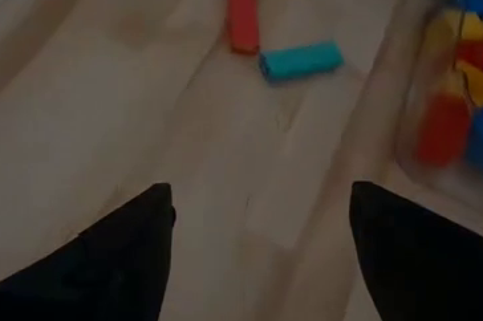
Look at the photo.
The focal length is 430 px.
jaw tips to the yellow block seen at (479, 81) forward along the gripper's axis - 0.245 m
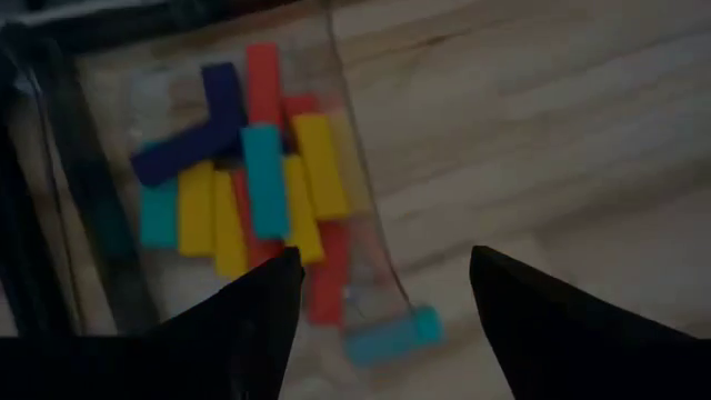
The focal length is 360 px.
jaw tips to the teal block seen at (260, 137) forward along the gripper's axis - 0.149 m
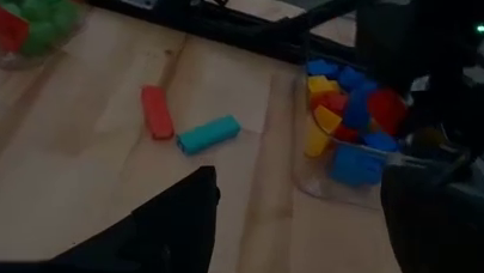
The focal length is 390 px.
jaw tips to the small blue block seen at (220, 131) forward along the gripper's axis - 0.327 m
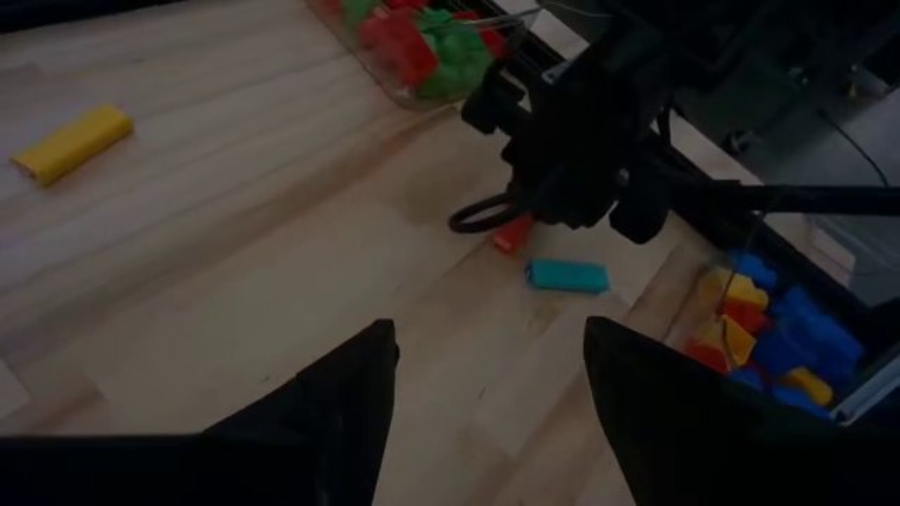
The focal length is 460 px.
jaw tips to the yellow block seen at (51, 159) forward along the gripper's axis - 0.220 m
